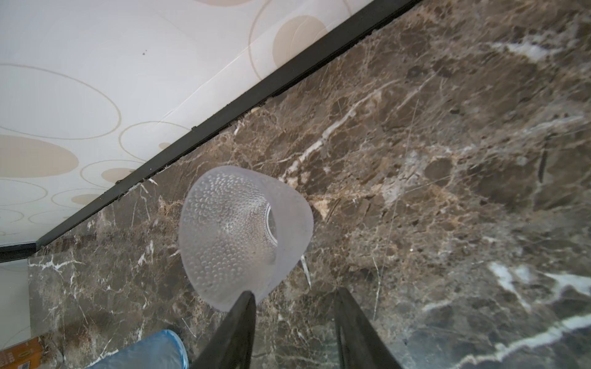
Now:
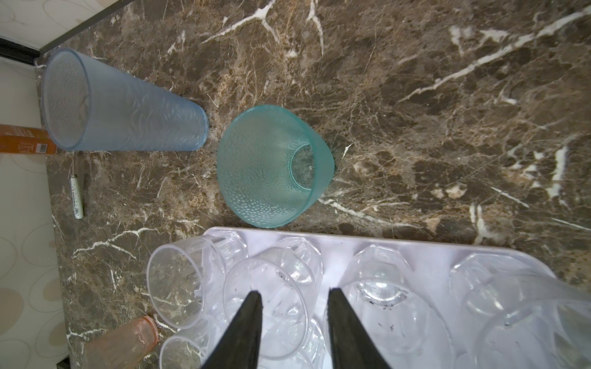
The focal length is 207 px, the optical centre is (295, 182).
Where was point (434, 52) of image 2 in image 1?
[477, 299]
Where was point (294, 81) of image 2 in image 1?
[281, 316]
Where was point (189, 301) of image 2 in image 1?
out of view
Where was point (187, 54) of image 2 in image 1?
[157, 267]
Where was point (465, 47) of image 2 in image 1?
[529, 298]
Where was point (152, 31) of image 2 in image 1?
[123, 238]
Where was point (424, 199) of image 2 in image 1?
out of view
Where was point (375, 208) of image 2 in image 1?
out of view
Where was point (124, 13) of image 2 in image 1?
[98, 219]
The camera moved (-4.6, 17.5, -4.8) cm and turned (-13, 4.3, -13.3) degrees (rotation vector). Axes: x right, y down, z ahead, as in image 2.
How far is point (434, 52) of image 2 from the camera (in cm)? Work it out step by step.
In image 1: (477, 299)
Lens distortion: small, but non-square pixels can throw off triangulation
Depth: about 19.7 cm
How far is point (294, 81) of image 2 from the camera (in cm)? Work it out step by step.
In image 1: (281, 316)
Lens distortion: small, but non-square pixels can throw off triangulation
Depth: about 25.1 cm
